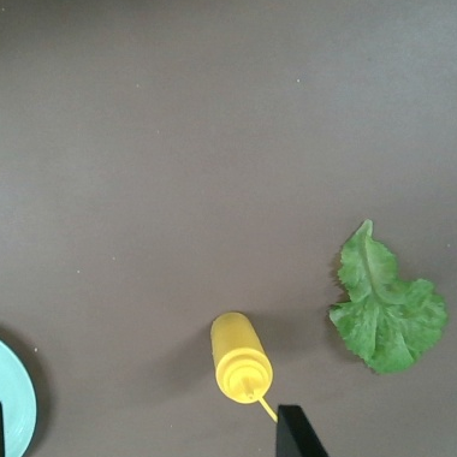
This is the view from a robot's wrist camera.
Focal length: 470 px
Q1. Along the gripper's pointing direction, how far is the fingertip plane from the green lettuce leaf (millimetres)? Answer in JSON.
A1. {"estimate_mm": 340}

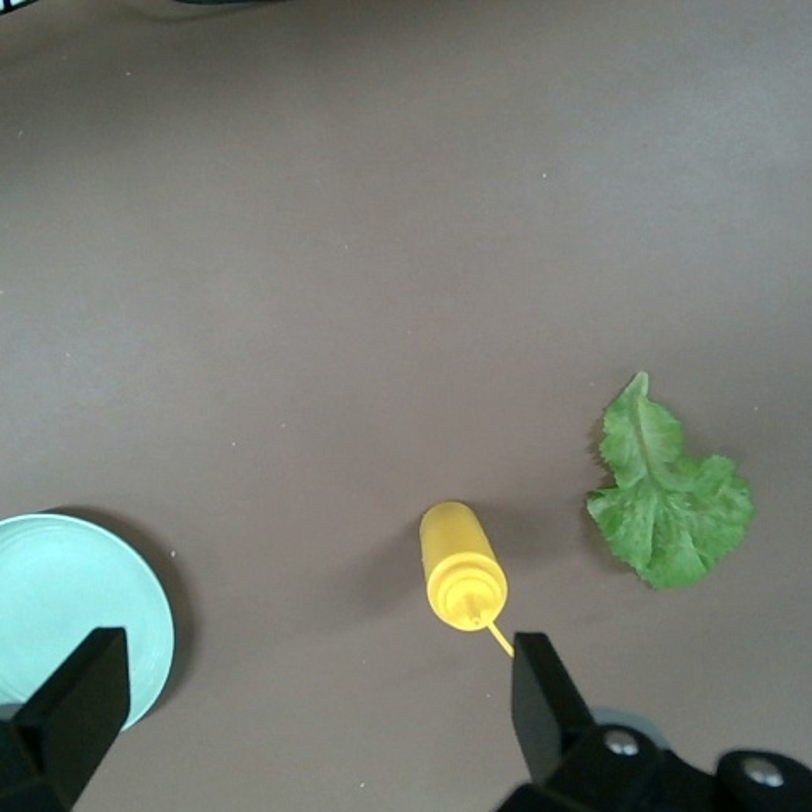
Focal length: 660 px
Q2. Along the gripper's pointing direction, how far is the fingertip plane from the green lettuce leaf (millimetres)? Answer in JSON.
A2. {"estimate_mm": 339}

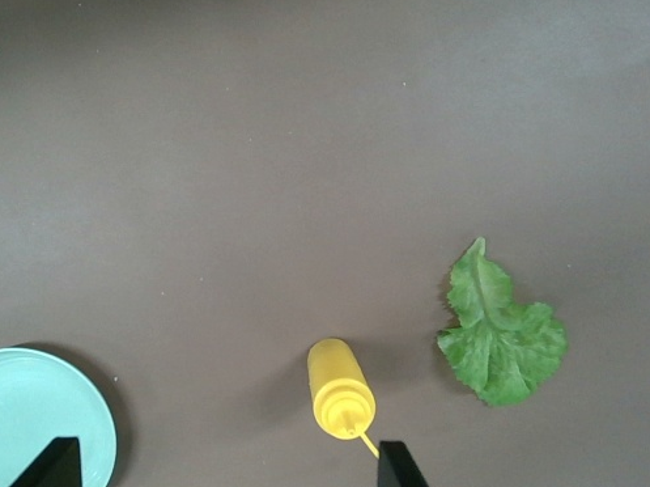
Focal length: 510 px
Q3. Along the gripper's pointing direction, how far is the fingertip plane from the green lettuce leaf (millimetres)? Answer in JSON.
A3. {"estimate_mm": 337}

